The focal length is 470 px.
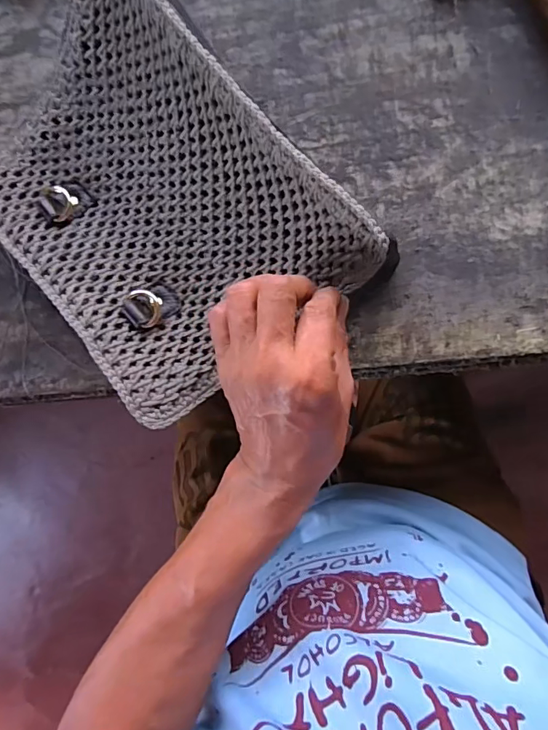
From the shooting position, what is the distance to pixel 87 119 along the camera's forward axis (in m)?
0.327

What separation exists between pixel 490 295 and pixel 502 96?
0.147 metres

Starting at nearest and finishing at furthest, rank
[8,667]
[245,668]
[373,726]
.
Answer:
[373,726] → [245,668] → [8,667]

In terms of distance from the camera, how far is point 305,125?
1.176 ft

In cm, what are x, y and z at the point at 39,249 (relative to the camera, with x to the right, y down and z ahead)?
(-16.4, -8.2, 32.6)

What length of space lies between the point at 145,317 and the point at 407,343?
0.628ft

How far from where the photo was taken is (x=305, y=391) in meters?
0.233

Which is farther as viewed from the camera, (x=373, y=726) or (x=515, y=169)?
(x=515, y=169)

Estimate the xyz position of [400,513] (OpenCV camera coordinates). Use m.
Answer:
(0.122, 0.142, 0.456)

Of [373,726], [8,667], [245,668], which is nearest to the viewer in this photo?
[373,726]

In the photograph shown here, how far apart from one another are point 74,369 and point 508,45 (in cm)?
41.9

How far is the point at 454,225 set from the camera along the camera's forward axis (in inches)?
13.68

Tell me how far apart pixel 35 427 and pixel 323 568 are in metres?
1.222

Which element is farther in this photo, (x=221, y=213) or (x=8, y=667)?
(x=8, y=667)

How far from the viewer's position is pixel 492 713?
257mm

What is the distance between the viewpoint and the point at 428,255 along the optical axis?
352 mm

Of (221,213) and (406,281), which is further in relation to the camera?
(406,281)

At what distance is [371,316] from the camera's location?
358 mm

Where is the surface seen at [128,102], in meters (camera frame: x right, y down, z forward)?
(-0.099, -0.178, 0.315)

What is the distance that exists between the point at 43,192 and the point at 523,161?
1.147ft

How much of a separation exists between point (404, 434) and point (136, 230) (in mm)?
358

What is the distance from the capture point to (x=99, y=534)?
1.390m

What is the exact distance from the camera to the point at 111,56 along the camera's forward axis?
307 millimetres
